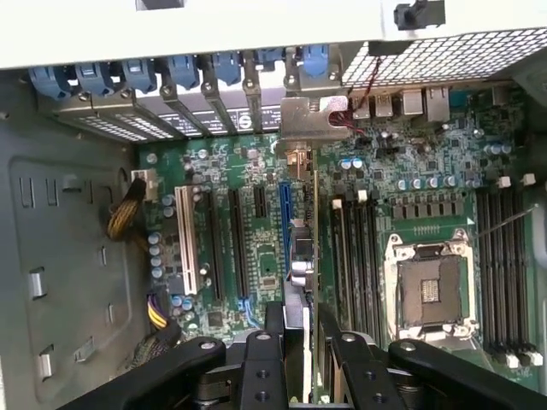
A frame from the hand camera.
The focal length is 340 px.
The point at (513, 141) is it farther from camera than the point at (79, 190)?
yes
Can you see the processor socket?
yes
